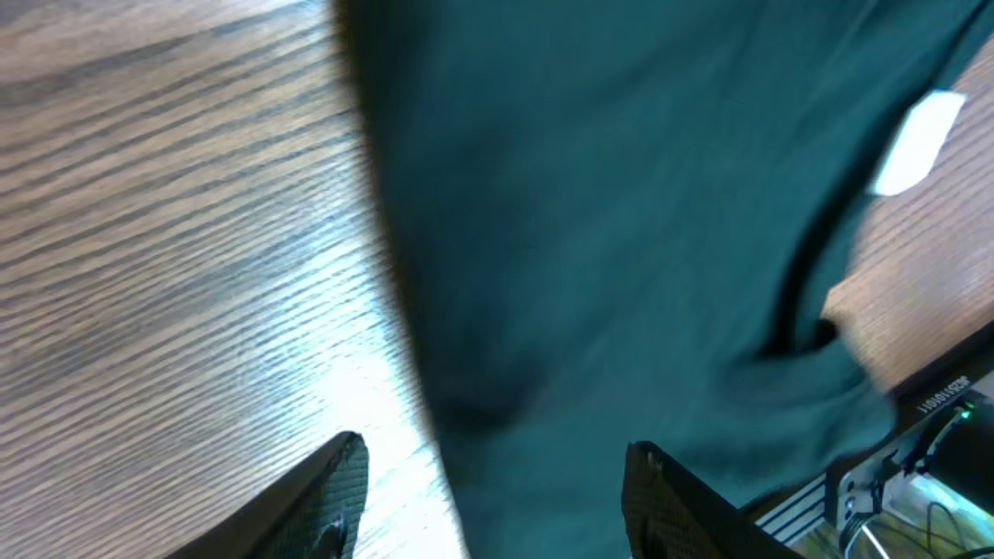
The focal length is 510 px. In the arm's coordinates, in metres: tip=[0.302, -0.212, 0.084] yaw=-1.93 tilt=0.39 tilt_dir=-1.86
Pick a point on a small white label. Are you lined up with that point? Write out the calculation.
Small white label: pixel (923, 131)
Going straight down, the gripper lands at: (393, 270)
Error right in the picture ≈ 0.270 m
Error up in the picture ≈ 0.036 m
Picture right, in the arm's axes = (cos(yaw), sin(yaw)) = (cos(-1.93), sin(-1.93)) = (-0.352, -0.936)
Picture up, in the arm's axes = (-sin(yaw), cos(yaw)) = (0.936, -0.352)
Move = error right * picture right + error up * picture up = 0.270 * (-0.352, -0.936) + 0.036 * (0.936, -0.352) = (-0.061, -0.265) m
Goal = tip + move = (0.302, -0.212) + (-0.061, -0.265) = (0.241, -0.477) m
Distance to move = sqrt((-0.061)^2 + (-0.265)^2) = 0.272 m
Lined up (within 0.02 m)? 0.272 >= 0.02, so no
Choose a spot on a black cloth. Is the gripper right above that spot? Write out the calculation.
Black cloth: pixel (629, 145)
Going straight down, the gripper lands at: (393, 270)
Error right in the picture ≈ 0.093 m
Error up in the picture ≈ 0.038 m
Picture right, in the arm's axes = (cos(yaw), sin(yaw)) = (cos(-1.93), sin(-1.93)) = (-0.352, -0.936)
Picture up, in the arm's axes = (-sin(yaw), cos(yaw)) = (0.936, -0.352)
Move = error right * picture right + error up * picture up = 0.093 * (-0.352, -0.936) + 0.038 * (0.936, -0.352) = (0.003, -0.100) m
Goal = tip + move = (0.302, -0.212) + (0.003, -0.100) = (0.305, -0.312) m
Distance to move = sqrt(0.003^2 + (-0.100)^2) = 0.100 m
Lined up (within 0.02 m)? 0.100 >= 0.02, so no
